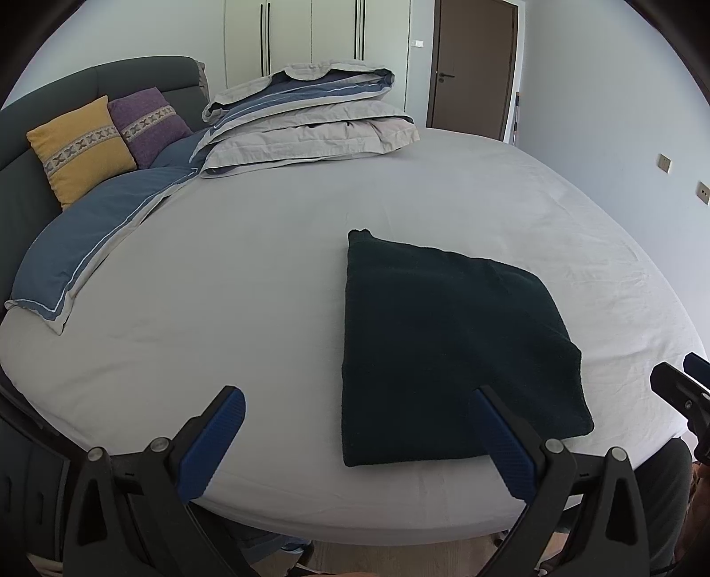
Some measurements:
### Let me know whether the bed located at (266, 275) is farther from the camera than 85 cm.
No.

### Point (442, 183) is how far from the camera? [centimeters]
The camera is 60.8 cm from point (442, 183).

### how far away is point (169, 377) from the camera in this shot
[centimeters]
It's roughly 23.9 cm from the lens.

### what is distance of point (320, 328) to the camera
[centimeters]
That's 29.2 cm.

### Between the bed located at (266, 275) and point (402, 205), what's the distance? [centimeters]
I'd say 30.6 cm.

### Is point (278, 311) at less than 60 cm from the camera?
Yes.

